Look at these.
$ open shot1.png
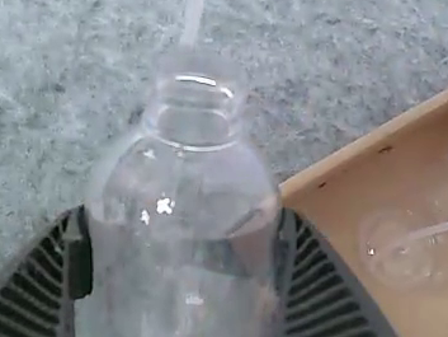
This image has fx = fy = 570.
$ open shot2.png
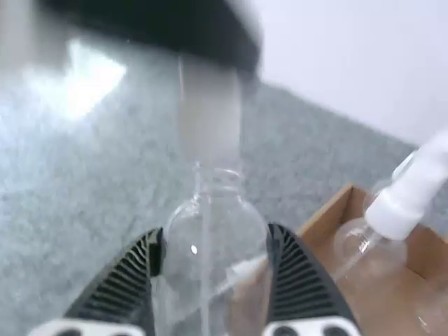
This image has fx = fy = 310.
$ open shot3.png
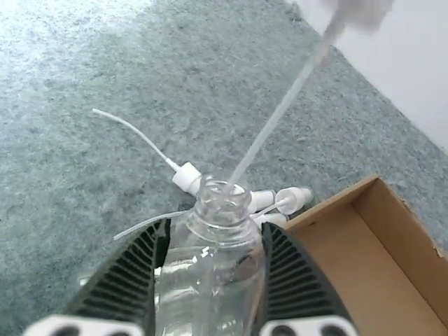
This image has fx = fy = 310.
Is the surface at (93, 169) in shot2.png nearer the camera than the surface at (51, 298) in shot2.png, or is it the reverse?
the surface at (51, 298) in shot2.png
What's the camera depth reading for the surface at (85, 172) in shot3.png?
285 mm
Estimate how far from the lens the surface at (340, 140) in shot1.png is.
293 mm
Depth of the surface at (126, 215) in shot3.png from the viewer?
271 mm
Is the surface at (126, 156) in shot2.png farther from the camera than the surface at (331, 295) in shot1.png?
yes
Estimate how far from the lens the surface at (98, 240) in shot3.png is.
254 mm
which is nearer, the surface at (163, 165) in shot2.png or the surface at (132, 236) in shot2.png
the surface at (132, 236) in shot2.png
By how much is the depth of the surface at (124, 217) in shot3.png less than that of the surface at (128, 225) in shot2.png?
46 mm
